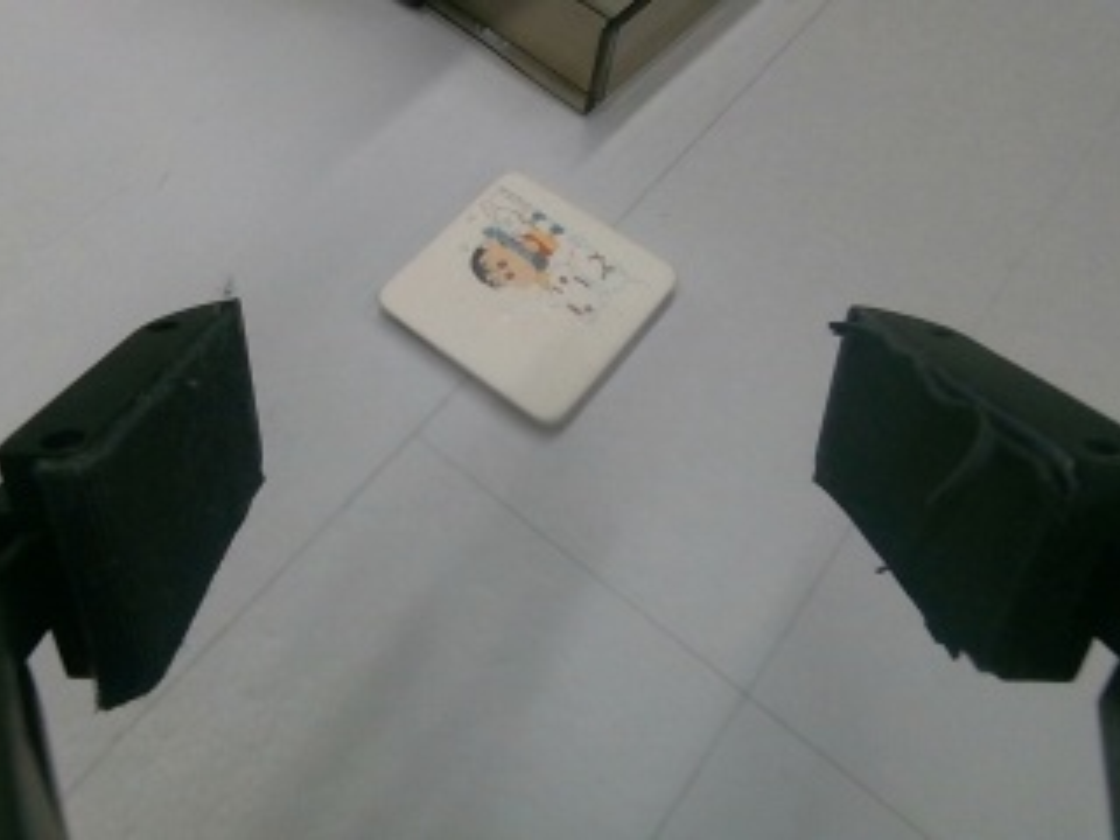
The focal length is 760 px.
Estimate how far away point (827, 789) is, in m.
0.150
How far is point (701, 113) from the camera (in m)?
0.227
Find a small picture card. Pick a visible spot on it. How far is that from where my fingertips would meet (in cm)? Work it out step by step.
Where the fingertips would meet: at (523, 387), depth ≈ 10.8 cm
Small picture card: at (530, 292), depth ≈ 19.3 cm
Ahead = object depth - fingertip depth = 19.3 - 10.8 = 8.5 cm
Right of the fingertips ≈ 0.5 cm
Down from the fingertips ≈ -2.8 cm
Total distance = √(ahead² + right² + down²) = √(8.5² + 0.5² + (-2.8)²) = 9.0 cm
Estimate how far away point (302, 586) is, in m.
0.165
